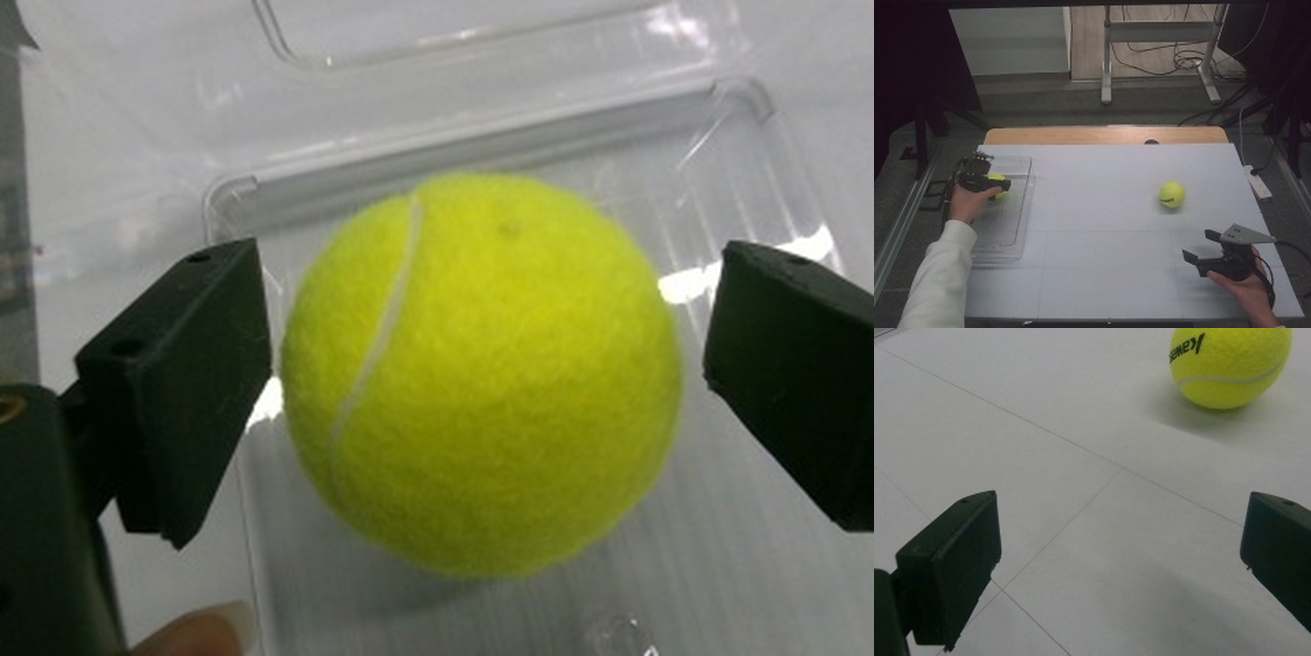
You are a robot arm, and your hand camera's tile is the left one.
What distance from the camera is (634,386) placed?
7.8cm

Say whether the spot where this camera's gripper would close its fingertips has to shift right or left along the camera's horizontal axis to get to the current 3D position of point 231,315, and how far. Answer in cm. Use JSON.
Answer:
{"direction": "left", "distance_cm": 3.8}

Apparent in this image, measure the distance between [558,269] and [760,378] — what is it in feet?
0.130

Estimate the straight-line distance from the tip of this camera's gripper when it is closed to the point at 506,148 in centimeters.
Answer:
6.3

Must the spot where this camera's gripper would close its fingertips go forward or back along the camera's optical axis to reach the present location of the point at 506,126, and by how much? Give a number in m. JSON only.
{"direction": "forward", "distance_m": 0.048}

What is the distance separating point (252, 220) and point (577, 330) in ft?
0.341

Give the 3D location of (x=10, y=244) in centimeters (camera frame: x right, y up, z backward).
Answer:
(-10.8, 2.1, -15.1)

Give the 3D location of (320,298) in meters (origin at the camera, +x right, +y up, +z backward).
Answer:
(-0.016, 0.004, -0.084)

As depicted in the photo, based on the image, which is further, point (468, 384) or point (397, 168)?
point (397, 168)

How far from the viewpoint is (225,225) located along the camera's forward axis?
15.2 cm

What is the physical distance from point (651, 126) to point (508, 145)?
3.8 cm

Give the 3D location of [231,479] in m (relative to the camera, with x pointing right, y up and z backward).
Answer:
(-0.046, -0.034, -0.134)

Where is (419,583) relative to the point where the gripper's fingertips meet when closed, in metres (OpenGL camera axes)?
(-0.011, -0.060, -0.021)

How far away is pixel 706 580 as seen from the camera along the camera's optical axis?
5.00 inches

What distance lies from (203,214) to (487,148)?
75 millimetres

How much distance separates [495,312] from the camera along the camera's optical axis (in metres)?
0.075

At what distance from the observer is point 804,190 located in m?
0.150

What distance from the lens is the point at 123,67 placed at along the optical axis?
0.540 feet

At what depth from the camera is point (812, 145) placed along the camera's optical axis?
6.01 inches

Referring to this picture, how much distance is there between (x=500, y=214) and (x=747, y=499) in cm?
9.5

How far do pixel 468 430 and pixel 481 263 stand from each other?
24mm

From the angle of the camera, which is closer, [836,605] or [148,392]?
[148,392]

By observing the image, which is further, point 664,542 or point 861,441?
point 664,542

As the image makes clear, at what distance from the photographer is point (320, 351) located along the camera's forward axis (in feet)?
0.272

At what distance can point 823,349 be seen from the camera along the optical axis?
0.078 meters
